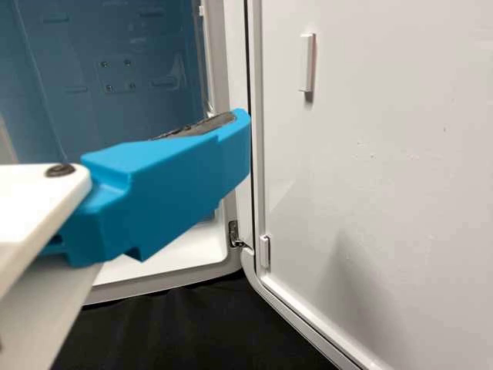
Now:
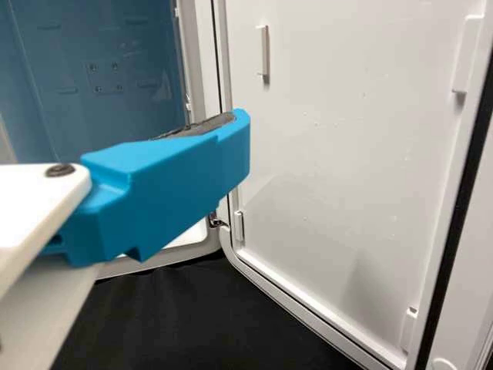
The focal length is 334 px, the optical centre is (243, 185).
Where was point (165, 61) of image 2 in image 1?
[181, 58]
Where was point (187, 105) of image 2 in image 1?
[208, 113]
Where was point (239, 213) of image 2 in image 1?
[265, 237]
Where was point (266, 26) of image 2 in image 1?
[313, 35]
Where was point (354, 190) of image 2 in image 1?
[418, 238]
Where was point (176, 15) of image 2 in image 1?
[200, 13]
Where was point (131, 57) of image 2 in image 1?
[145, 53]
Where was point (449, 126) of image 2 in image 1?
out of view
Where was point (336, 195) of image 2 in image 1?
[392, 240]
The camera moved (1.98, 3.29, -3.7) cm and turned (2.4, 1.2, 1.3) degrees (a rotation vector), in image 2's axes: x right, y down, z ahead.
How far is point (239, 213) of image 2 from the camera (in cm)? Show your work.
In image 1: (265, 237)
Lens distortion: small
Corrected for the turn = (265, 237) rotated by (-2.4, -1.2, -1.3) degrees = (259, 251)
Shift in y = 251 - 213 = 38 px
Pixels from centre = 251 - 185 = 66 px
Depth = (focal length * move down - pixels from centre * move ahead) / shift = (334 * 3.29 - 66 * (-3.7)) / 38 = (1098.86 - (-244.2)) / 38 = 1343.06 / 38 = 35.3 cm
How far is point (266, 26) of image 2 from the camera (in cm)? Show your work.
In image 1: (313, 35)
Lens distortion: small
Corrected for the turn = (313, 35) rotated by (-2.4, -1.2, -1.3) degrees = (301, 51)
Shift in x = 301 - 266 = 35 px
Pixels from centre = 301 - 243 = 58 px
Depth = (focal length * move right - pixels from centre * move ahead) / shift = (334 * 1.98 - 58 * (-3.7)) / 35 = (661.32 - (-214.6)) / 35 = 875.92 / 35 = 25.0 cm
